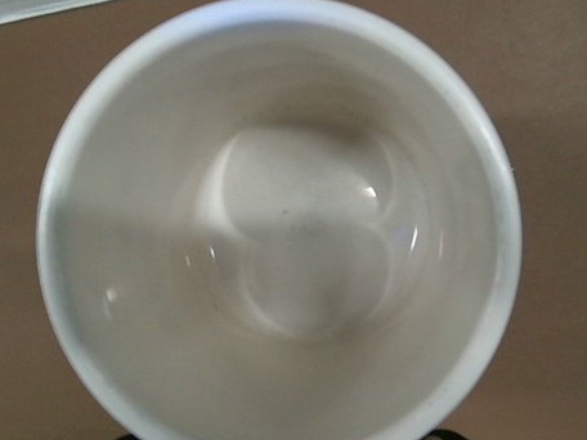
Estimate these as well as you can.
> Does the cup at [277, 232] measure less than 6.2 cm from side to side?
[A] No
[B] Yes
A
